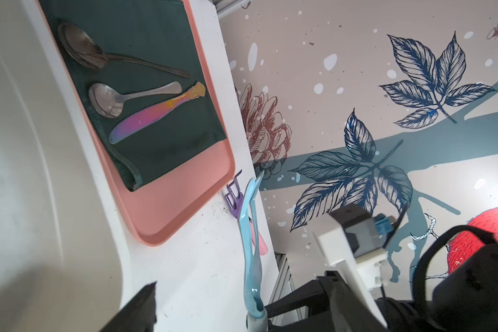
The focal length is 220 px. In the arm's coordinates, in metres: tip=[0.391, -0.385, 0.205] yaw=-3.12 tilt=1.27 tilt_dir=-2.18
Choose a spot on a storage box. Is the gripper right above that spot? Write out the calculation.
Storage box: pixel (39, 214)
Where the gripper would land: (45, 283)
Offset right in the picture ≈ -0.021 m
Offset up in the picture ≈ 0.046 m
Picture right, in the arm's axes = (cos(yaw), sin(yaw)) = (cos(-3.12), sin(-3.12)) = (-1.000, -0.022)
Picture up, in the arm's axes = (-sin(yaw), cos(yaw)) = (0.022, -1.000)
Move = offset right × picture right + offset up × picture up = -0.021 × (-1.000, -0.022) + 0.046 × (0.022, -1.000) = (0.022, -0.046) m
New position = tip + move = (0.391, -0.385) + (0.022, -0.046) = (0.413, -0.431) m
Distance to move = √(0.022² + (-0.046)²) = 0.051 m
Lined up (within 0.02 m)? 0.051 ≥ 0.02, so no
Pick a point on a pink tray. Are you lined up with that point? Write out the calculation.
Pink tray: pixel (172, 198)
Where the gripper would land: (45, 283)
Offset right in the picture ≈ 0.126 m
Offset up in the picture ≈ 0.099 m
Picture right, in the arm's axes = (cos(yaw), sin(yaw)) = (cos(-3.12), sin(-3.12)) = (-1.000, -0.022)
Picture up, in the arm's axes = (-sin(yaw), cos(yaw)) = (0.022, -1.000)
Move = offset right × picture right + offset up × picture up = 0.126 × (-1.000, -0.022) + 0.099 × (0.022, -1.000) = (-0.124, -0.102) m
New position = tip + move = (0.391, -0.385) + (-0.124, -0.102) = (0.267, -0.487) m
Distance to move = √((-0.124)² + (-0.102)²) = 0.161 m
Lined up (within 0.02 m)? 0.161 ≥ 0.02, so no
